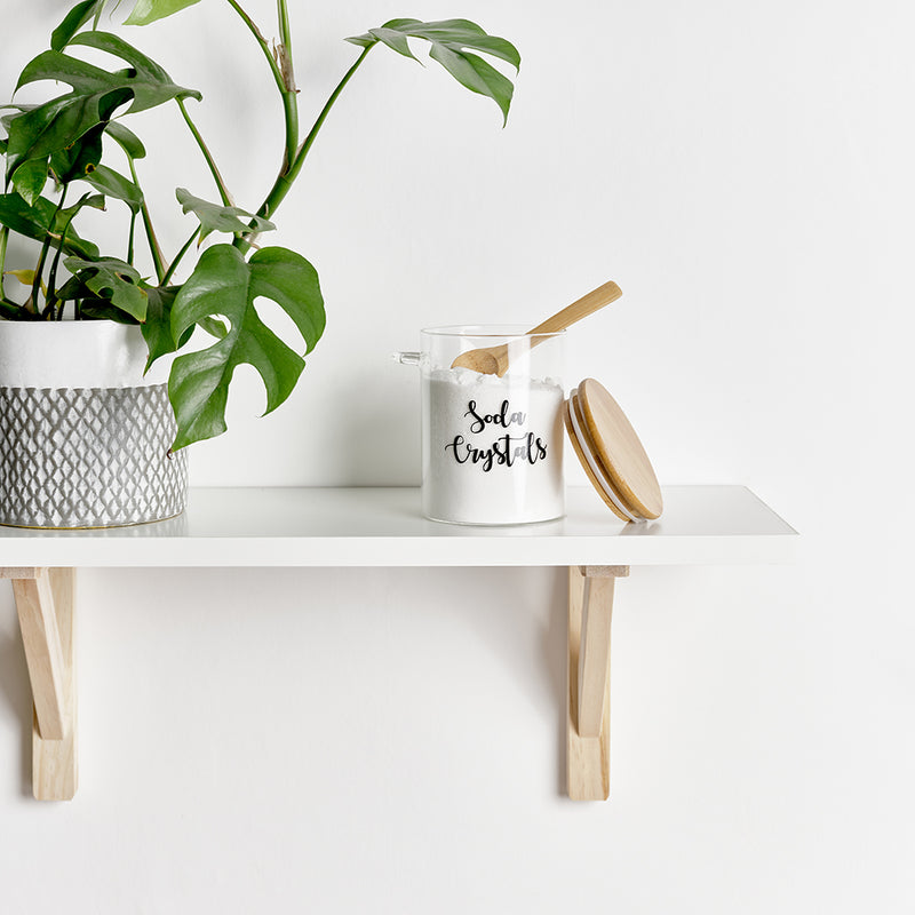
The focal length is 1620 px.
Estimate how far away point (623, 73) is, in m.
1.230
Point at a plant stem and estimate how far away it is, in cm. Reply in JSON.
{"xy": [301, 154], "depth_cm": 111.7}
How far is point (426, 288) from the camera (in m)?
1.245
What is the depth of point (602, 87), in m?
1.230
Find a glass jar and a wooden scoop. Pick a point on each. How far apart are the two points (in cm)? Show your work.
Glass jar: at (492, 427), depth ≈ 109.8 cm
Wooden scoop: at (549, 326), depth ≈ 113.8 cm
Gap across the image ≈ 8.3 cm
Depth gap = 113.8 - 109.8 = 4.0 cm
Distance = sqrt(gap across the image^2 + depth gap^2) = sqrt(8.3^2 + 4.0^2) = 9.2 cm
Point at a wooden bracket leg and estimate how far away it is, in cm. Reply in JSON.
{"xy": [589, 679], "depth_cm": 122.0}
